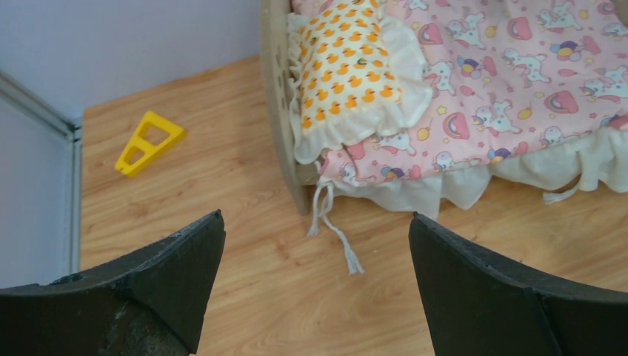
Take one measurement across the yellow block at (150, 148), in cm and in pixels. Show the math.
True span ≈ 12.1 cm
Endpoints: (133, 176), (168, 119)
Span in the image = sqrt((168 - 133)^2 + (176 - 119)^2) = 67 px
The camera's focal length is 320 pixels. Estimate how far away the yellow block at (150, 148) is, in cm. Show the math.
Depth = focal length * true span / span in the image = 320 * 12.1 / 67 = 57.8 cm
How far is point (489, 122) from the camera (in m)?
0.373
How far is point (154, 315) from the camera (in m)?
0.085
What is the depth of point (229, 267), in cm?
48.5
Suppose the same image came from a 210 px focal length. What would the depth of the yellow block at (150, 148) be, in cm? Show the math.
Depth = focal length * true span / span in the image = 210 * 12.1 / 67 = 37.9 cm
